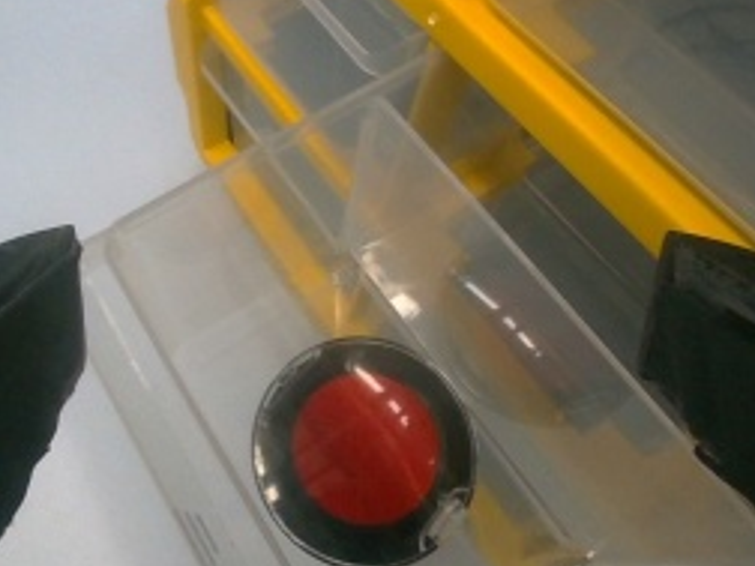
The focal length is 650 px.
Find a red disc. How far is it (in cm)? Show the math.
Pixel: (364, 432)
Endpoints: (312, 394), (420, 502)
Apparent size = √((420 - 312)² + (502 - 394)²) = 153 px
True size ≈ 4.0 cm
Distance from the camera = focal length × true size / apparent size = 650 × 4.0 / 153 = 17.0 cm
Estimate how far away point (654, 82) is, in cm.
11.8
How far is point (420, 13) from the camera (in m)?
0.15
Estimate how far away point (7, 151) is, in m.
0.38
